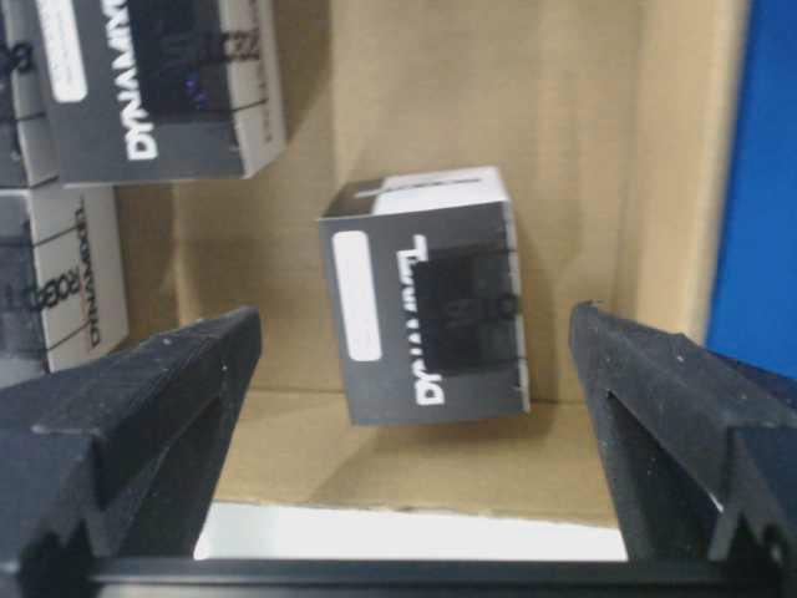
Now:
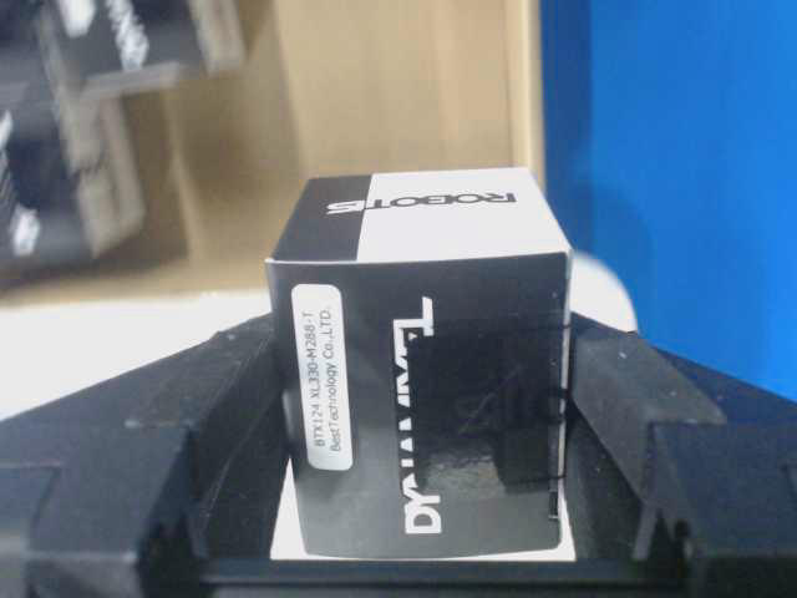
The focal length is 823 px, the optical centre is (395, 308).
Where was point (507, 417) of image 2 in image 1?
moved
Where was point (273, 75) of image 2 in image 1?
[315, 174]
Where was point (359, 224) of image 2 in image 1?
moved
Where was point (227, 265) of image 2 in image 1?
hidden
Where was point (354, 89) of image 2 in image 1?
hidden
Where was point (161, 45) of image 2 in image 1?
[176, 152]
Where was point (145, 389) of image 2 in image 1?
on the gripper
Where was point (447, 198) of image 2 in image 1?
moved
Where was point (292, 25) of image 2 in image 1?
[347, 116]
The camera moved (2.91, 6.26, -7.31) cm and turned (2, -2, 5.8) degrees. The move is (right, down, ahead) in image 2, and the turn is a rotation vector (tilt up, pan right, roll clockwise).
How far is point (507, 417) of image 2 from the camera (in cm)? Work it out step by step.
Match in image 1: it moved, so can't triangulate
Depth ~ 13.9 cm
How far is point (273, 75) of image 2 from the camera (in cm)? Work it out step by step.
Match in image 1: (315, 174)
Lens distortion: small
Corrected for the turn = (315, 174) rotated by (-2, 2, -5.8) degrees = (333, 211)
Parallax in y = 211 - 75 = 136 px
Pixels from centre = 211 - 308 = -97 px
Depth = (focal length * move down - pixels from centre * move ahead) / parallax = (823 * 6.26 - (-97) * (-7.31)) / 136 = (5151.98 - 709.07) / 136 = 4442.91 / 136 = 32.7 cm
